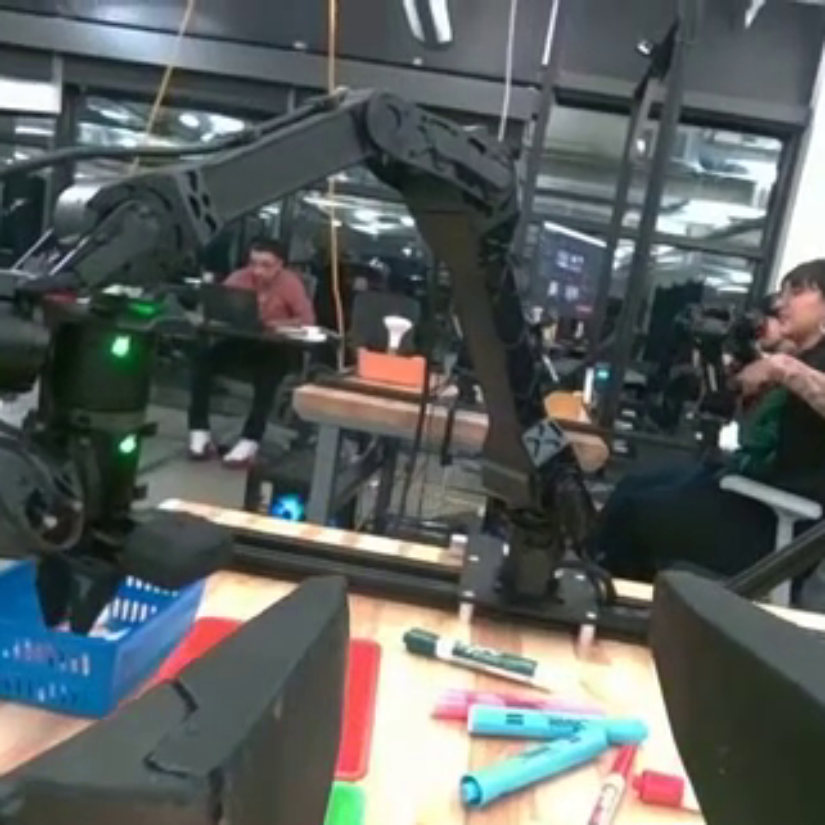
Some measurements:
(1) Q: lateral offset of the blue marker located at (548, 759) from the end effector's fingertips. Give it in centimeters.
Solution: Around 5.8 cm to the right.
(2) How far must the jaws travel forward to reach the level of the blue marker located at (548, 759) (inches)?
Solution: 12.2 in from the fingertips.
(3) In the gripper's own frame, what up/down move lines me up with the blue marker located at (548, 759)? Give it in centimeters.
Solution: You'd move 27.4 cm down.
